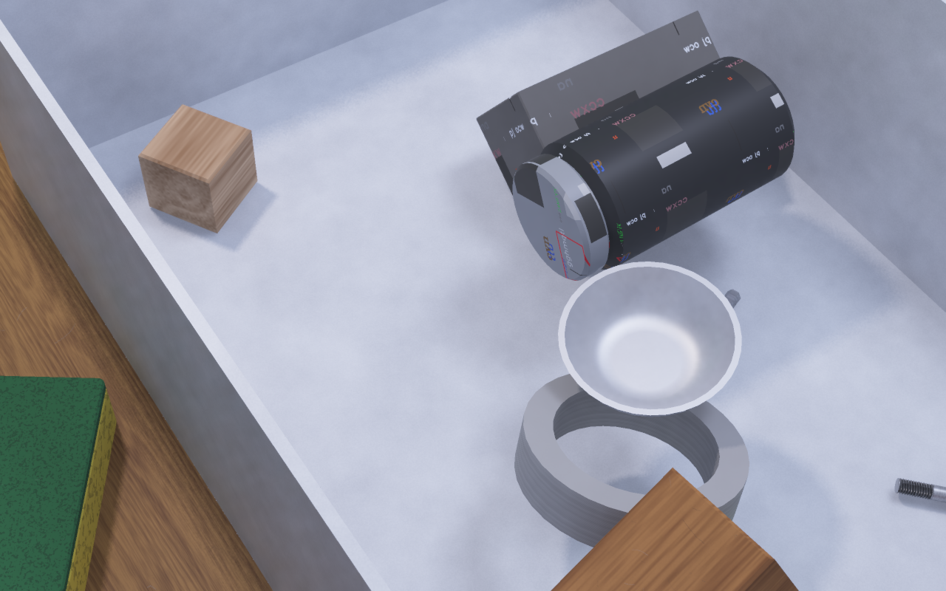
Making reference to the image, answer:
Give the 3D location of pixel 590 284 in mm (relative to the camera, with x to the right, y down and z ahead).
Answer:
(56, -5, 628)

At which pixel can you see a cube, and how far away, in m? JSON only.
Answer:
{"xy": [199, 168], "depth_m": 0.720}

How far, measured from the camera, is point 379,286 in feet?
2.406

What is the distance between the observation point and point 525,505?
0.655 meters

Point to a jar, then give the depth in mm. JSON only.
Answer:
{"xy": [654, 168], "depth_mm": 644}

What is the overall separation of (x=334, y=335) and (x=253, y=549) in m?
0.136

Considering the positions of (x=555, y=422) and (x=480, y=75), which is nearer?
(x=555, y=422)

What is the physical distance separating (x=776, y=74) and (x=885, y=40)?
93 millimetres

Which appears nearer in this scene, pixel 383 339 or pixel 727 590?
pixel 727 590

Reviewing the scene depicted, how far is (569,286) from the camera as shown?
2.426ft

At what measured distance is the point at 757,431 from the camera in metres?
0.688

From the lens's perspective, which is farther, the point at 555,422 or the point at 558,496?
the point at 555,422

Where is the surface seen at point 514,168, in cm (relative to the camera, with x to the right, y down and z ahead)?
(2.3, -7.1, 74.2)

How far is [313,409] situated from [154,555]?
0.108 m

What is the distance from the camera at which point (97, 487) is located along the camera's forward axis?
0.637m

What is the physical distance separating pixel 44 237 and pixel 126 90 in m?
0.098

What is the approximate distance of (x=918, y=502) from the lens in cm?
66.6

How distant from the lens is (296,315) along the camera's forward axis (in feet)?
2.357

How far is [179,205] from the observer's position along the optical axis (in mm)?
744
